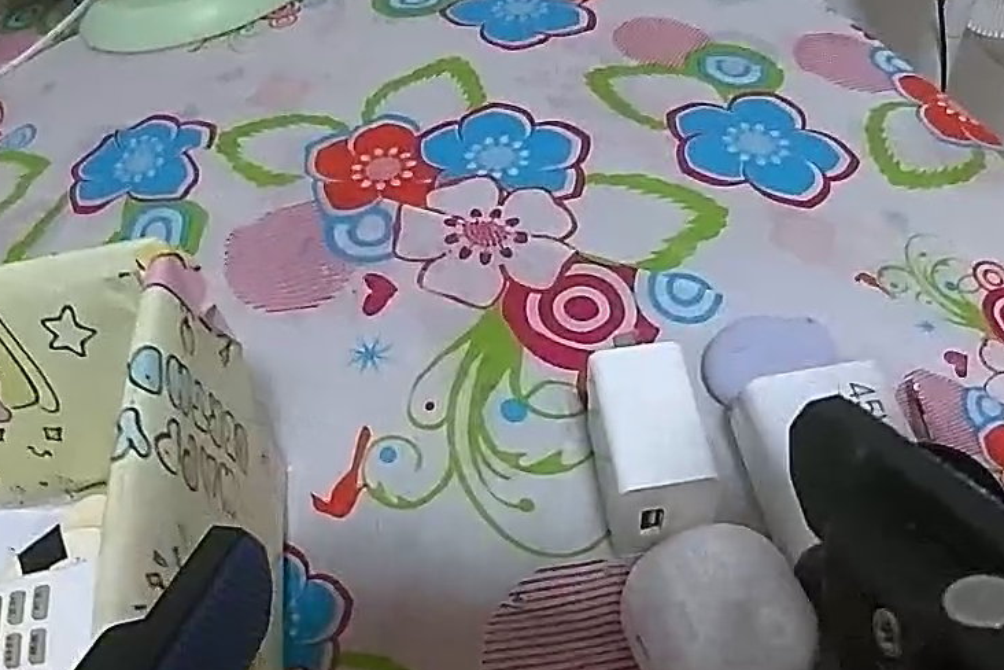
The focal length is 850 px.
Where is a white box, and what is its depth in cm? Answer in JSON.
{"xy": [656, 474], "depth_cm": 20.5}
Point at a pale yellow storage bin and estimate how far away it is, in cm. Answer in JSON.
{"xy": [39, 380], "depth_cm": 18.7}
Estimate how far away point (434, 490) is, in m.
0.241
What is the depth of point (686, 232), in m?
0.320
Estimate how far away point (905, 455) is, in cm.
8.6
